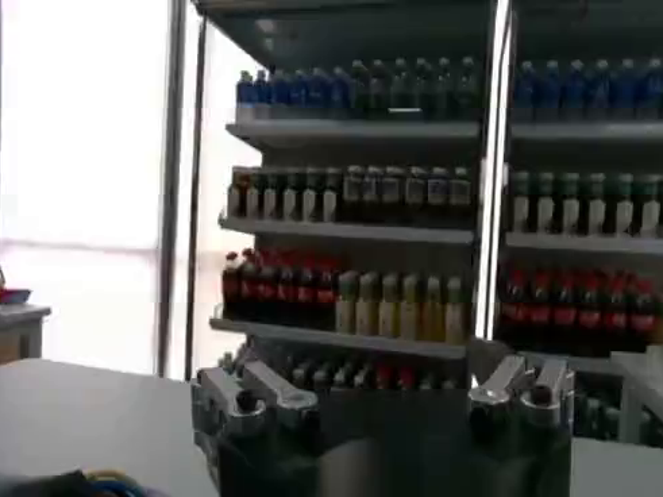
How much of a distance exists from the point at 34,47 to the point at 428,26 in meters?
2.46

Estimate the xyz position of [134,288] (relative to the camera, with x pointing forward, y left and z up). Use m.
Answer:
(2.549, 1.080, -0.221)

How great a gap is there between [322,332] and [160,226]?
1.36m

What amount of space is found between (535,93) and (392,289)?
30.30 inches

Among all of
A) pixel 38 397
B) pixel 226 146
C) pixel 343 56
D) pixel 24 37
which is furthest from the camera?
pixel 24 37

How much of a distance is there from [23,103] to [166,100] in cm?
103.3

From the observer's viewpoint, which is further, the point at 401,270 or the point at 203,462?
the point at 401,270

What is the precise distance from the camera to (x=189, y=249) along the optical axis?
1557 millimetres

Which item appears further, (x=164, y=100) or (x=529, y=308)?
(x=164, y=100)

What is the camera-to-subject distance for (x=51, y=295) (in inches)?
107.55

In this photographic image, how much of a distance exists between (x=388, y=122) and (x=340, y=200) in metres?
0.31

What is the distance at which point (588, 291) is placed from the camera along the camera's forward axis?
127.6cm

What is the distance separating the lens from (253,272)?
1.61 m

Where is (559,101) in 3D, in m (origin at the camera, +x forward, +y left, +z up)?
(1.356, -0.720, 0.462)

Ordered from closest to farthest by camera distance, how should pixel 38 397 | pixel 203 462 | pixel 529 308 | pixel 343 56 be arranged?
pixel 203 462
pixel 38 397
pixel 529 308
pixel 343 56

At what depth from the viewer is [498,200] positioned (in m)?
1.22

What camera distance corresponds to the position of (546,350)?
1276 mm

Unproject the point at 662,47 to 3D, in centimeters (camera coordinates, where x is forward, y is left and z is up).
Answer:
(139.1, -109.5, 66.4)

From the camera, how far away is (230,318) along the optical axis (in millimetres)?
1619

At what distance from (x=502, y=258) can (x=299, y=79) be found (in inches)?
37.23

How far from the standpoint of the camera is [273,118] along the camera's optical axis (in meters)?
1.66

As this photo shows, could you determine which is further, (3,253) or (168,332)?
(3,253)

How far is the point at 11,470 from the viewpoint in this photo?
1.666ft
